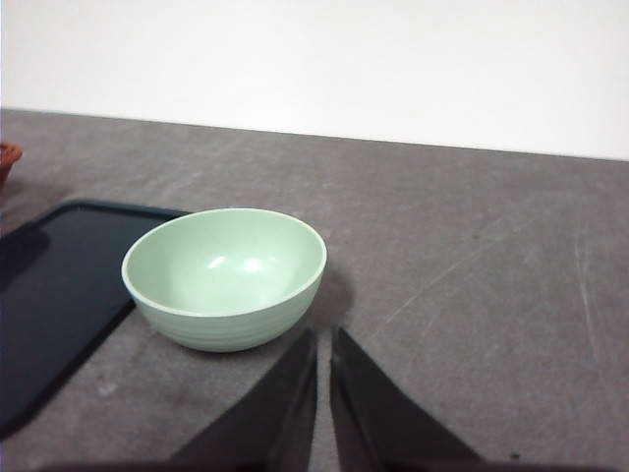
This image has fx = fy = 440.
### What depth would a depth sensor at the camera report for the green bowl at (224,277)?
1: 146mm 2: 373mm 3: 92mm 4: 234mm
2: 373mm

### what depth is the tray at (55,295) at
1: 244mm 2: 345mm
2: 345mm

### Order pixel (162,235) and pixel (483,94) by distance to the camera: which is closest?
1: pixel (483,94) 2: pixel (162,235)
2: pixel (162,235)

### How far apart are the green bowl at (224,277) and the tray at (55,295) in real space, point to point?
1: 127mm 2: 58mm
1: 127mm

